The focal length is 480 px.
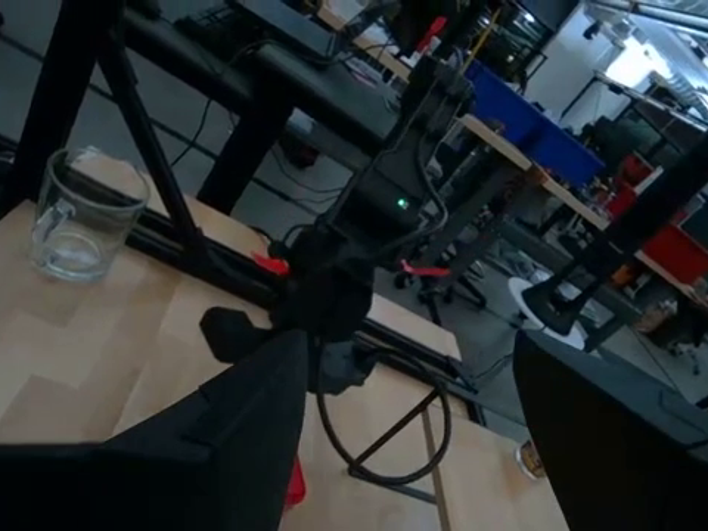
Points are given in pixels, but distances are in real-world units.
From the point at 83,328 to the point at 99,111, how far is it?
222.4 centimetres

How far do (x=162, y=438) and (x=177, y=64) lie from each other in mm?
1006

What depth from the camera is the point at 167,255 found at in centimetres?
65.6

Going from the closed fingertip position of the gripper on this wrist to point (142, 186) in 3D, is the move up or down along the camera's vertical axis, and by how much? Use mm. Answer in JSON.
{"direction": "up", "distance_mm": 112}

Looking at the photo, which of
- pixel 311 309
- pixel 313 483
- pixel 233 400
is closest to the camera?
pixel 233 400

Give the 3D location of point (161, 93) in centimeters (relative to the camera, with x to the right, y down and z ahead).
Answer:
(-106.4, -95.0, 267.3)

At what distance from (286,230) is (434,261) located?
917 mm

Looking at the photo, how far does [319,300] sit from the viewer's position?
37.8 centimetres

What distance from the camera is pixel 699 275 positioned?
269.5 centimetres

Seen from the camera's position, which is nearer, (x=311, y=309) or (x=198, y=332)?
(x=311, y=309)

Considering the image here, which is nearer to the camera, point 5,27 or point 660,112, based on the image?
point 5,27

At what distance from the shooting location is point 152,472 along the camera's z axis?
0.147 feet

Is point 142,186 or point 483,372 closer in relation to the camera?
point 142,186

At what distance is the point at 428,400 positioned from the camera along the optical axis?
0.514m

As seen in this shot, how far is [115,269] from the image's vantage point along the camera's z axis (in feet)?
1.967

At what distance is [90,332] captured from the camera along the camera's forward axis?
51.3cm

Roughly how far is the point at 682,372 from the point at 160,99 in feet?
17.323

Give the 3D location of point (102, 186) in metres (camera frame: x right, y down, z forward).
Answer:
(-0.290, -0.091, 0.559)

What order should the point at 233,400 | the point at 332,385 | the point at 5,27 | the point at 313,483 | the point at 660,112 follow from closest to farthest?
the point at 233,400
the point at 332,385
the point at 313,483
the point at 5,27
the point at 660,112

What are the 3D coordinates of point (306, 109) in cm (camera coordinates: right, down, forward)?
(-9.6, -31.2, 96.7)

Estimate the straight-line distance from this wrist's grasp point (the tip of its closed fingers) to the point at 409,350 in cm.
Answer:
72.9

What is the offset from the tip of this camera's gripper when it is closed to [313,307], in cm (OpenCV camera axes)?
(-4.5, 1.4, 27.1)

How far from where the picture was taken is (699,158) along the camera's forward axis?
5.117 feet

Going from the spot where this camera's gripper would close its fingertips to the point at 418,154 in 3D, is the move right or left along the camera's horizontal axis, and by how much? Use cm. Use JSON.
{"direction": "right", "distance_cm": 4.9}

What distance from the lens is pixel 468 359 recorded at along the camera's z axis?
2.654m

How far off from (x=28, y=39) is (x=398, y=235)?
9.214 ft

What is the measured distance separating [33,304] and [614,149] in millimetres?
4521
